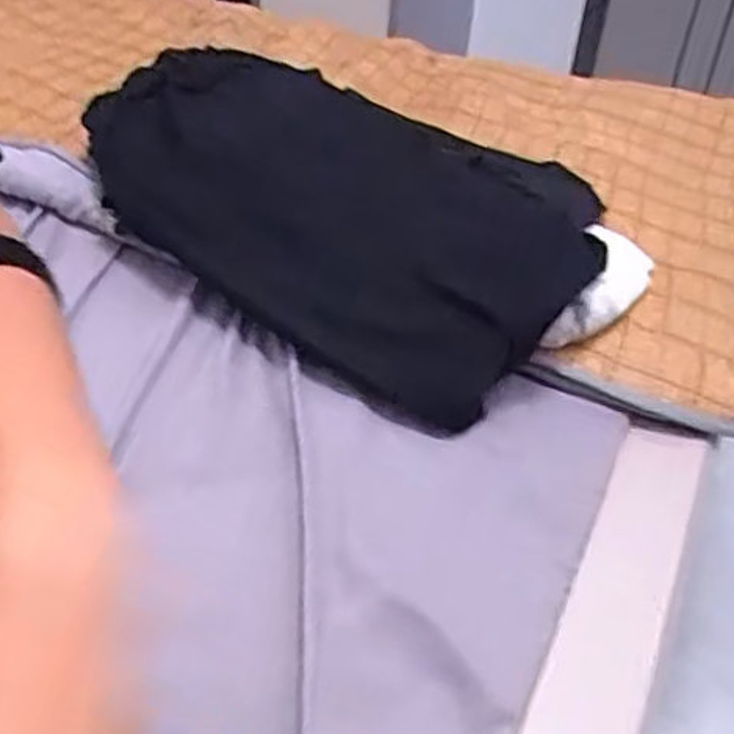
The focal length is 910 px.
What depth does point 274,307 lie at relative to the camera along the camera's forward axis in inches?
26.75

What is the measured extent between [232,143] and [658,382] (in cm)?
40.1

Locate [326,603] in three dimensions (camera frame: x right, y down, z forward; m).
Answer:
(-0.022, 0.131, 0.511)

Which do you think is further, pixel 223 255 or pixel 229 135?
pixel 229 135

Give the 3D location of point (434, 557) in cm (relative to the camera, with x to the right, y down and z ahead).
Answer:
(4.0, 11.1, 53.5)

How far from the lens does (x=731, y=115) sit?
3.462 feet

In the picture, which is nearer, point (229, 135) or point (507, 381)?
point (507, 381)

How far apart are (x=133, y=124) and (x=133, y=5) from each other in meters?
0.543

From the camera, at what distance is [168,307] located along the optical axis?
0.730 m

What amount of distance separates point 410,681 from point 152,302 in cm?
38.9

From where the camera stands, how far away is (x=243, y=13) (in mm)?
1180

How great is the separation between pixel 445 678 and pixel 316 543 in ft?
0.355

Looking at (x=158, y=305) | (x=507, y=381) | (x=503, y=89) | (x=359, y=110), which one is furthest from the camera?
(x=503, y=89)

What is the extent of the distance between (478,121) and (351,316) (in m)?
0.398

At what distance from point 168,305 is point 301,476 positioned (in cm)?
22.5

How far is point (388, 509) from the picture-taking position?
56.0cm

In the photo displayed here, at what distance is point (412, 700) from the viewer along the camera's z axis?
1.540 feet

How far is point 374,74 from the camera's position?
1.017 metres

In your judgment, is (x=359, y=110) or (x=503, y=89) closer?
(x=359, y=110)

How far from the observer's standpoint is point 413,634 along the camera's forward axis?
1.637 feet

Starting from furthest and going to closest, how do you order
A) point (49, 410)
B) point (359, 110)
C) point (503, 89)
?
point (503, 89) > point (359, 110) > point (49, 410)

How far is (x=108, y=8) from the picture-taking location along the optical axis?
3.981 feet

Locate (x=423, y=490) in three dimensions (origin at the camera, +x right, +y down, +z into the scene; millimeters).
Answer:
(36, 78, 575)
